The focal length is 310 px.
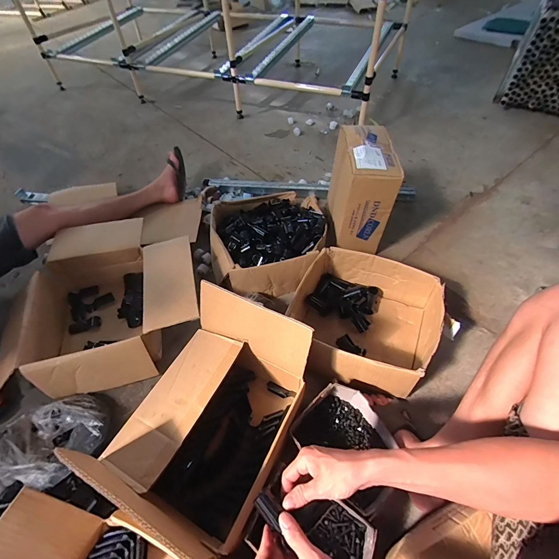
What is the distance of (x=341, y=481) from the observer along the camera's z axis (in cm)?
40.9

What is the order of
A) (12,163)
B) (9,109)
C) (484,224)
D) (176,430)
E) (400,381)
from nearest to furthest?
(176,430), (400,381), (484,224), (12,163), (9,109)

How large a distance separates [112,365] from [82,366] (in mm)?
65

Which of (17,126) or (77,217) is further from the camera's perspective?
(17,126)

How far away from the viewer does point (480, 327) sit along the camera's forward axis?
852 millimetres

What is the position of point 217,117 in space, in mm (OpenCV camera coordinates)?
(-318, -836, 1599)

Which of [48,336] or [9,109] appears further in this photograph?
[9,109]

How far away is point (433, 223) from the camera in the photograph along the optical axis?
1120mm

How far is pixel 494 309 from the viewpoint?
35.04 inches

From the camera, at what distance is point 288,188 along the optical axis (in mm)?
1194

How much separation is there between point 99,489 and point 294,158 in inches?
51.88

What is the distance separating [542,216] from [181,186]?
1.357 meters

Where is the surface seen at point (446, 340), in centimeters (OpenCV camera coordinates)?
(44.3, 16.1, 82.0)

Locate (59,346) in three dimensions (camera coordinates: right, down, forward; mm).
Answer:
(-586, 180, 825)

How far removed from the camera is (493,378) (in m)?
0.507

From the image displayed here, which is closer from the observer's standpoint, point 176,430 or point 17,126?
point 176,430

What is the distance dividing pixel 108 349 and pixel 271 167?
0.965 meters

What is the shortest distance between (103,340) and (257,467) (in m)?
0.530

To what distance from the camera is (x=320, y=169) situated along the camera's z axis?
1.354 meters

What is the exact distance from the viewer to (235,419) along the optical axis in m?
0.693

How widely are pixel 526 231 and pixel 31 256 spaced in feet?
5.440

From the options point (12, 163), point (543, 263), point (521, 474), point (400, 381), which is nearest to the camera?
point (521, 474)

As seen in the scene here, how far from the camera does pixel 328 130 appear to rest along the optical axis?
149.9 cm
